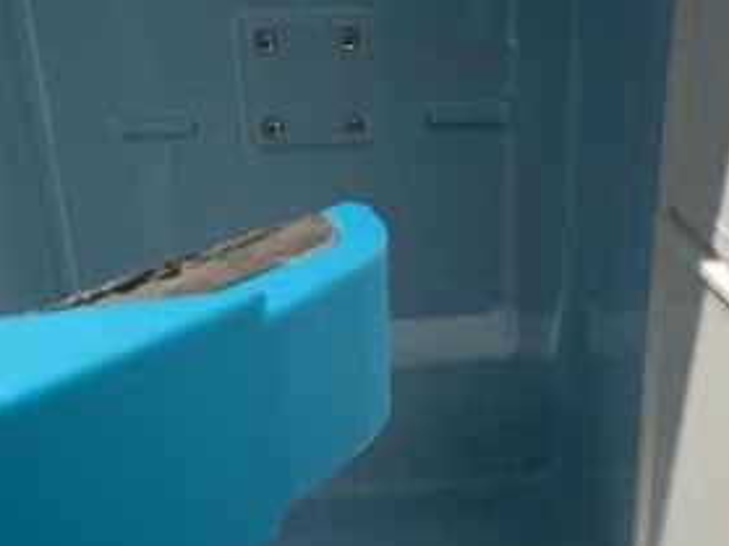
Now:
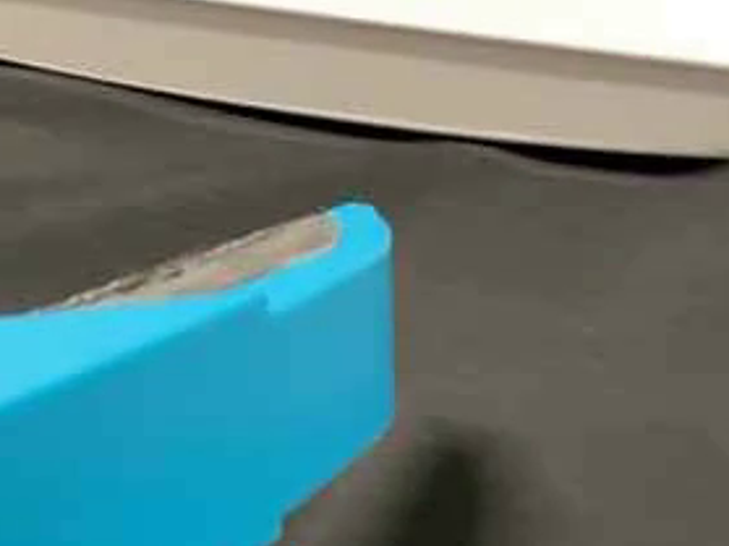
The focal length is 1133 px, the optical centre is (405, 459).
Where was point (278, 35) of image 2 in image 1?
out of view
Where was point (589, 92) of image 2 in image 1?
out of view
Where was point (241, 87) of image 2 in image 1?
out of view
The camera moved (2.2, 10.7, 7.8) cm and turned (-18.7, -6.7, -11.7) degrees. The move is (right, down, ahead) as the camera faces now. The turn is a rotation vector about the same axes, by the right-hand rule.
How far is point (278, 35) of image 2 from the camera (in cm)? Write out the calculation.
In image 1: out of view, so can't triangulate
Depth: about 26.8 cm
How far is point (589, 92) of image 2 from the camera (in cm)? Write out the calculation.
In image 1: out of view, so can't triangulate
Depth: about 26.4 cm
